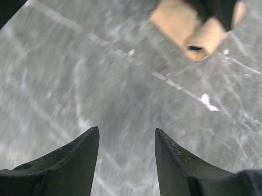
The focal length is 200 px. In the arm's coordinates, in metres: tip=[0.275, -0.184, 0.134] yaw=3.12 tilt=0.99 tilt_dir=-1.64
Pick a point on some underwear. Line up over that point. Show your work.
Underwear: at (179, 22)
Where the gripper would land: (124, 131)
Error right in the image: about 0.076 m
Error up in the image: about 0.153 m
Image right, in the arm's axes = (cos(yaw), sin(yaw)) = (cos(3.12), sin(3.12)) = (-1.000, 0.022)
Image up, in the arm's axes = (-sin(yaw), cos(yaw)) = (-0.022, -1.000)
Move = error right * image right + error up * image up = 0.076 * (-1.000, 0.022) + 0.153 * (-0.022, -1.000) = (-0.079, -0.151) m
Target = tip + move = (0.275, -0.184) + (-0.079, -0.151) = (0.196, -0.335) m
Length of the move = sqrt((-0.079)^2 + (-0.151)^2) = 0.170 m
Lined up already (within 0.02 m)? 0.170 >= 0.02, so no
